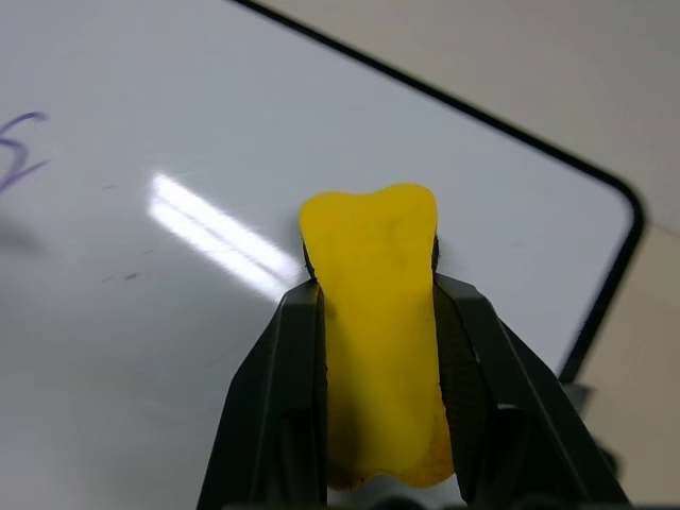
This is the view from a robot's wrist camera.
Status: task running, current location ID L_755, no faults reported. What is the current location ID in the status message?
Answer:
L_755
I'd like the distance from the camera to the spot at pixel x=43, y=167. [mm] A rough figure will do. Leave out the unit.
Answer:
131
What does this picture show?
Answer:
A black gripper holds a yellow, sponge-like object in front of a whiteboard with a black border and some purple marker on it.
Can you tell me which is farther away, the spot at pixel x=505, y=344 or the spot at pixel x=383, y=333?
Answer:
spot at pixel x=383, y=333
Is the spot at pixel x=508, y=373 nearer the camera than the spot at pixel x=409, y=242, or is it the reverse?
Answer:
spot at pixel x=508, y=373
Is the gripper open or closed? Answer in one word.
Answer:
Closed
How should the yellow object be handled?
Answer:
Grip it gently by its sides.
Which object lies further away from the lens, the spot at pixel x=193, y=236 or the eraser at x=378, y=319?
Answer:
spot at pixel x=193, y=236
